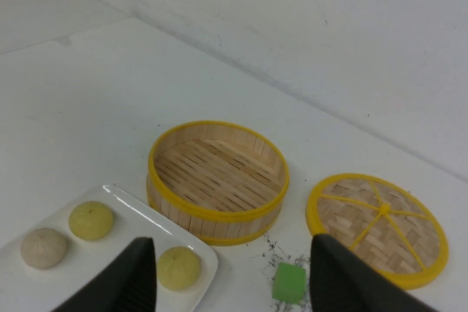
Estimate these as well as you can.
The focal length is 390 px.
If only the right half of the picture were kept, would the lid be cropped out?
Answer:
no
Would a gripper nudging the lid straight to the image's vertical midline push it right or left?
Answer:
left
